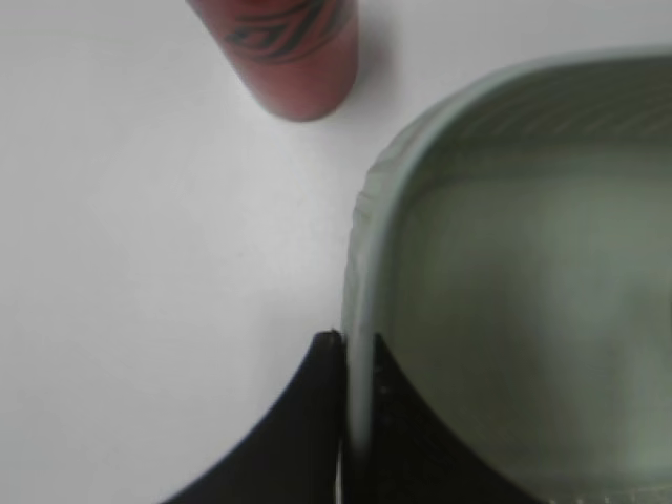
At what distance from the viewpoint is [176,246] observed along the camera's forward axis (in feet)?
0.826

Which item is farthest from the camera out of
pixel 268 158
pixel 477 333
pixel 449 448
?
pixel 268 158

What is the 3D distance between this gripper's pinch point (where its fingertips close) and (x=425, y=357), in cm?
7.0

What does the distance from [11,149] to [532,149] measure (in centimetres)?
24.2

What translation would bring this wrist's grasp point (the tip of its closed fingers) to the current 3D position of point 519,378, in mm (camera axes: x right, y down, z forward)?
(65, 20, 73)

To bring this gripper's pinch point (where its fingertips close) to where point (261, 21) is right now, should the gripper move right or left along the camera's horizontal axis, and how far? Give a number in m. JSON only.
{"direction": "left", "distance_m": 0.025}

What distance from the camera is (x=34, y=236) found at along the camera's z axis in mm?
255

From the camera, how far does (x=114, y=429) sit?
0.825 feet

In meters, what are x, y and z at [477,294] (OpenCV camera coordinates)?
(0.051, 0.021, 0.190)

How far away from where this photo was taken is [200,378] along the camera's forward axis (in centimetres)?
25.0

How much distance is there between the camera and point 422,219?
7.28 inches

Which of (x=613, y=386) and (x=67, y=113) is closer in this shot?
(x=613, y=386)

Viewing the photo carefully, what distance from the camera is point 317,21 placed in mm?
164

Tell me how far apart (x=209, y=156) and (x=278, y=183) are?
0.036m

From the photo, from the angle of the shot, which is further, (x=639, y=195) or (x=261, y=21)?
(x=639, y=195)

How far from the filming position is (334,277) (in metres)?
0.248

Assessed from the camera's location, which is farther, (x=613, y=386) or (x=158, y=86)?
(x=158, y=86)

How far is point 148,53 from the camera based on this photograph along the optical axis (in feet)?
0.833

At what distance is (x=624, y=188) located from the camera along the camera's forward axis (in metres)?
0.198

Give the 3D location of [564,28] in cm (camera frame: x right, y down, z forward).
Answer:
(10.6, -9.8, 24.6)

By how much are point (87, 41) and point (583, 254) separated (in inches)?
9.69

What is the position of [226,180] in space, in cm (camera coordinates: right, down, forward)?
(-5.5, -2.8, 25.1)

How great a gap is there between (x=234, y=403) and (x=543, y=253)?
0.157 metres

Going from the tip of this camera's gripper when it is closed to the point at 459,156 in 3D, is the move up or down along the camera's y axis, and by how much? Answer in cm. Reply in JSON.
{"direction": "up", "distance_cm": 6.2}

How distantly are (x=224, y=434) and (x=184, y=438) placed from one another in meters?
0.019

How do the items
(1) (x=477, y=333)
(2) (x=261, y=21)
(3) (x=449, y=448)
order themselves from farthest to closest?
(1) (x=477, y=333) > (2) (x=261, y=21) > (3) (x=449, y=448)
